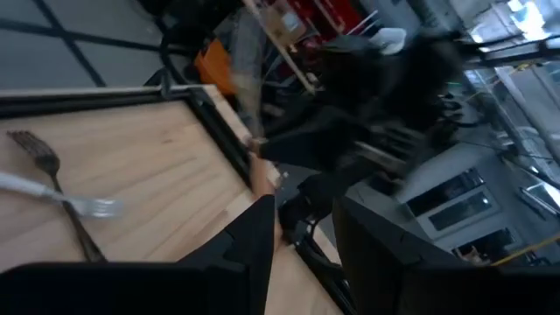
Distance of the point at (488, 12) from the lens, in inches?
134.4 in

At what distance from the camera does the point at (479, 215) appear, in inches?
198.5 in

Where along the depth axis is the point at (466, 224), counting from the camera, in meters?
5.124 m

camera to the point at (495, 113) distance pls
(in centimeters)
404.5 cm

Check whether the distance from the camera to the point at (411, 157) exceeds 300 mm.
No

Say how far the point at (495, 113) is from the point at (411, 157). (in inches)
192.8 in

